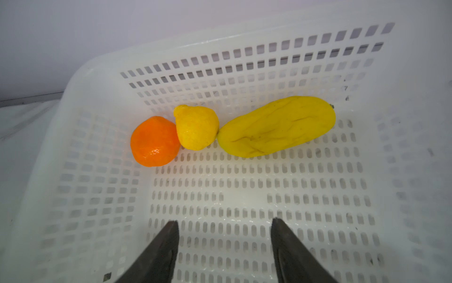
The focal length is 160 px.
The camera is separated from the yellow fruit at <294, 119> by 15.9 centimeters.
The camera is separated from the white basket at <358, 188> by 16.8 centimeters.
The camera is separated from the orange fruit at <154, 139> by 19.1 centimeters.
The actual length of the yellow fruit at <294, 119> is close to 12.2 centimeters.
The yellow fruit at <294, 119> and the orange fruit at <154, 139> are 15.8 centimeters apart.
